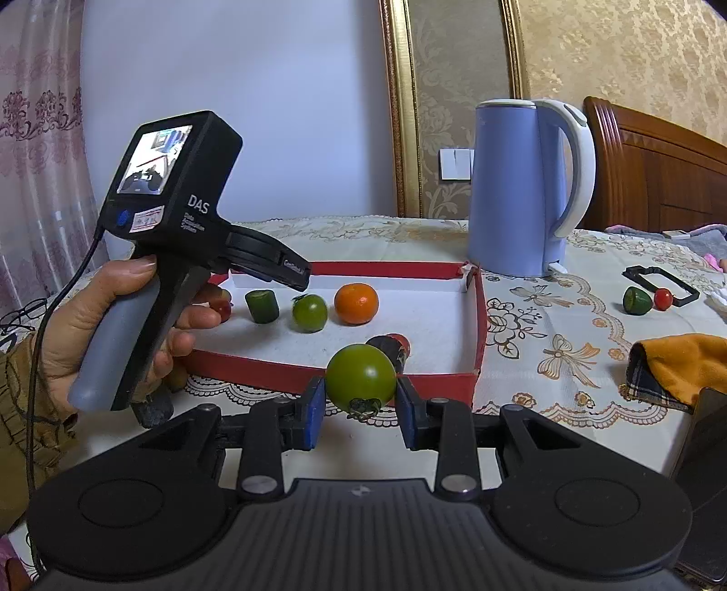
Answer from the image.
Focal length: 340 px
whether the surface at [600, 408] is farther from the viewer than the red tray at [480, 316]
no
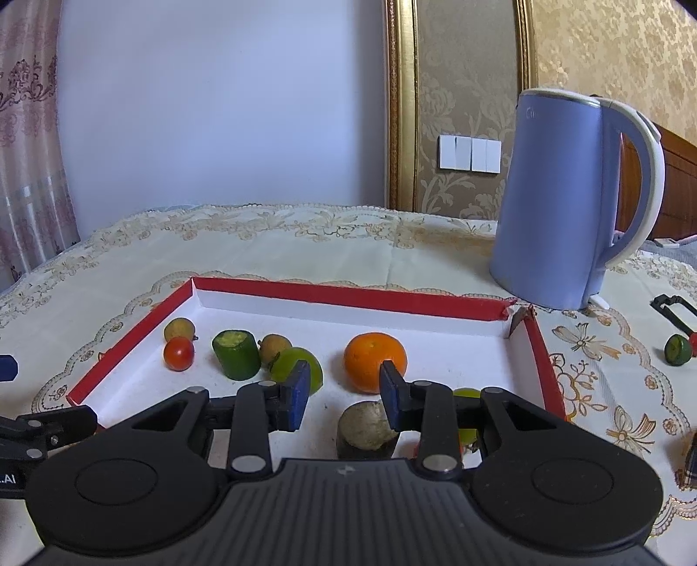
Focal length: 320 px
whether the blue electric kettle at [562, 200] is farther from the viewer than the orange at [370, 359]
yes
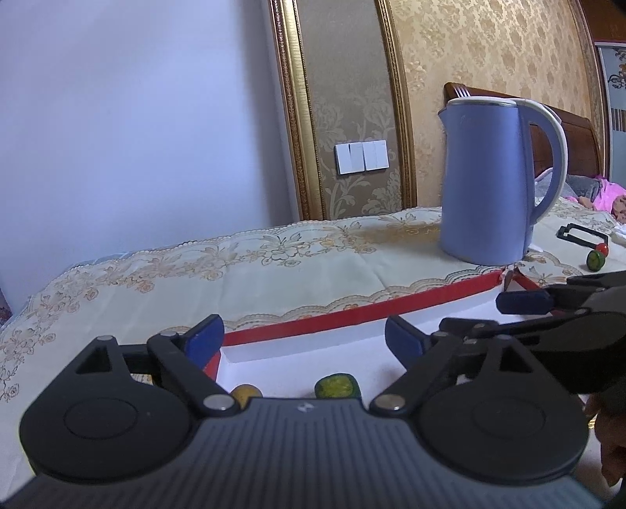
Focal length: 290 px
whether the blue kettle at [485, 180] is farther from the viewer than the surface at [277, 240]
no
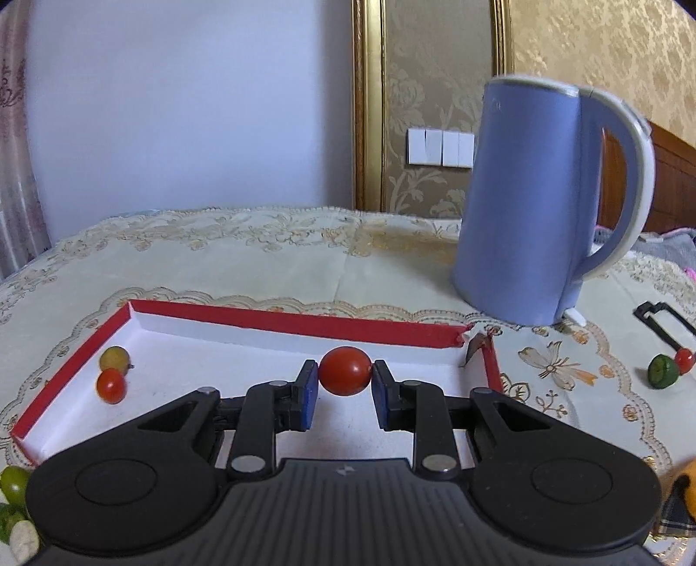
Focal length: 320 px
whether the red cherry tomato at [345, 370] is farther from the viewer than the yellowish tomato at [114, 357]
no
